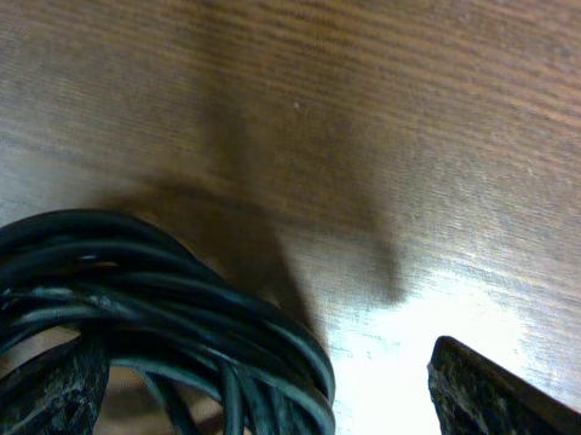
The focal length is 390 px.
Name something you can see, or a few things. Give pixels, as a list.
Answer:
- cables (119, 303)

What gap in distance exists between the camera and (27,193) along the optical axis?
105 mm

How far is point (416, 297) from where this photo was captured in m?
0.11

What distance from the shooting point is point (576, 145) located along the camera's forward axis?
104mm

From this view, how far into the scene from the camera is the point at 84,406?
8.0 centimetres

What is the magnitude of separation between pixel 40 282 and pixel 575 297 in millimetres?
140

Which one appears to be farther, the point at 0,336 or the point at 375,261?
the point at 375,261

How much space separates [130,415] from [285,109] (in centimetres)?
10.2

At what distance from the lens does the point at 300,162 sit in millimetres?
104

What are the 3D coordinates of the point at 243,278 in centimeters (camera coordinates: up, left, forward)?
(-1.7, 1.3, 11.1)

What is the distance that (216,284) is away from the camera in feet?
0.31

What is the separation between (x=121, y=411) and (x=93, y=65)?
0.330ft

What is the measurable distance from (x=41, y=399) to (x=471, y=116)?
111 mm

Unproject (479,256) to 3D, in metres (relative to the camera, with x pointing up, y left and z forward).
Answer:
(-0.011, -0.052, 0.111)

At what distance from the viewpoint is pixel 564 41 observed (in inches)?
3.85

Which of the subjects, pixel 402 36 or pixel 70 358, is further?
pixel 402 36

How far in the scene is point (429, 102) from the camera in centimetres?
10.1

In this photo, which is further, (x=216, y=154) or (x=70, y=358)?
(x=216, y=154)
